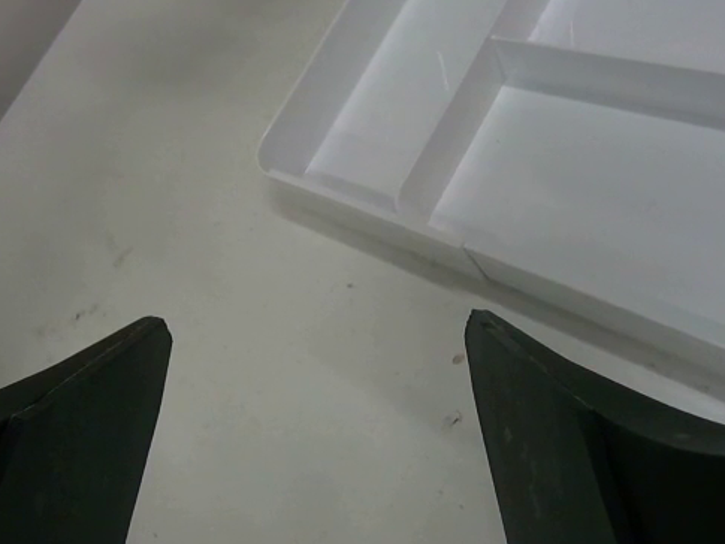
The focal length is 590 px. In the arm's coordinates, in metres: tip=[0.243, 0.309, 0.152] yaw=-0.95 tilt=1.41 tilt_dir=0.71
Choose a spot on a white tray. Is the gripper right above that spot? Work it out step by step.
White tray: at (561, 109)
Spot straight below the gripper: (472, 425)
Gap right in the image ~ 0.065 m
Gap up in the image ~ 0.141 m
Image right, in the arm's axes = (cos(yaw), sin(yaw)) = (cos(-0.95), sin(-0.95)) = (0.582, -0.813)
Image up, in the arm's axes = (-sin(yaw), cos(yaw)) = (0.813, 0.582)
Move = gap right * image right + gap up * image up = 0.065 * (0.582, -0.813) + 0.141 * (0.813, 0.582) = (0.152, 0.029) m
New position = tip + move = (0.243, 0.309) + (0.152, 0.029) = (0.395, 0.338) m
Distance to move = sqrt(0.152**2 + 0.029**2) = 0.155 m
Lined up (within 0.02 m)? 0.155 >= 0.02, so no
